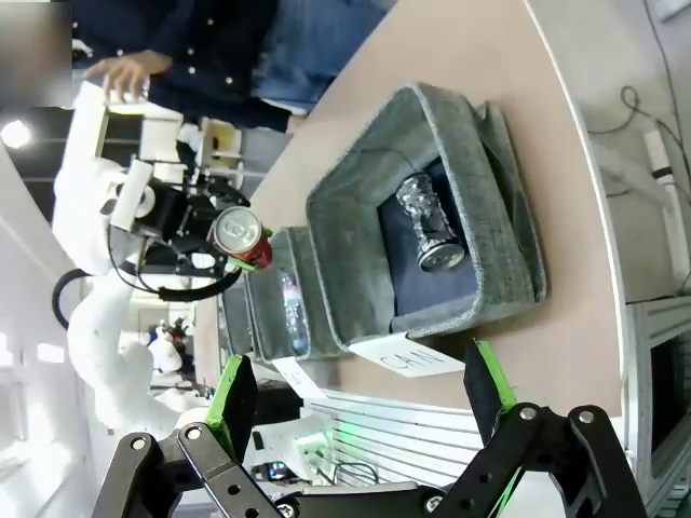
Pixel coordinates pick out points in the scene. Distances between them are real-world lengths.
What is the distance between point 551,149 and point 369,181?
0.824 ft

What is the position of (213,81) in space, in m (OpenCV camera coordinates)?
(-0.301, -0.420, 0.785)

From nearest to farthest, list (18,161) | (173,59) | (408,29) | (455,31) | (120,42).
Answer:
(455,31), (408,29), (120,42), (173,59), (18,161)

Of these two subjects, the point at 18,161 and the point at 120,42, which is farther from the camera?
the point at 18,161

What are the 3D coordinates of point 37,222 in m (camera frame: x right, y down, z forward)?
(-3.307, -0.471, 3.245)

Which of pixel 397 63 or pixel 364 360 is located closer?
pixel 397 63

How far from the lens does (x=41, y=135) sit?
3.780 metres

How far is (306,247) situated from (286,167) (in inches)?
16.73

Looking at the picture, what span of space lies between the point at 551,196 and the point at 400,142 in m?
0.181

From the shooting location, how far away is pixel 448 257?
1.353 ft

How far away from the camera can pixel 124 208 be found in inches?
15.03

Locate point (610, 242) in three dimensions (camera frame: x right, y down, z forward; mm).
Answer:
(215, -20, 268)

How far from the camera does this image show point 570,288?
302mm

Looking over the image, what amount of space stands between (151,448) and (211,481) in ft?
0.073

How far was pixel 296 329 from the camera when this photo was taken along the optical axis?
2.744ft

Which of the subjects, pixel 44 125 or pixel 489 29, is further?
pixel 44 125

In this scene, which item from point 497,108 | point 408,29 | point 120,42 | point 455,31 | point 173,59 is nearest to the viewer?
point 497,108

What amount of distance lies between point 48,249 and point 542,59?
16.099 ft

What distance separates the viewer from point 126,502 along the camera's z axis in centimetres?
6.8

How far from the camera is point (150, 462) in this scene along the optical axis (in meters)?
0.084

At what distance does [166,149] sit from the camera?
4.447 meters

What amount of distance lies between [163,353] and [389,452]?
1690mm

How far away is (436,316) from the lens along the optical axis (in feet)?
1.457
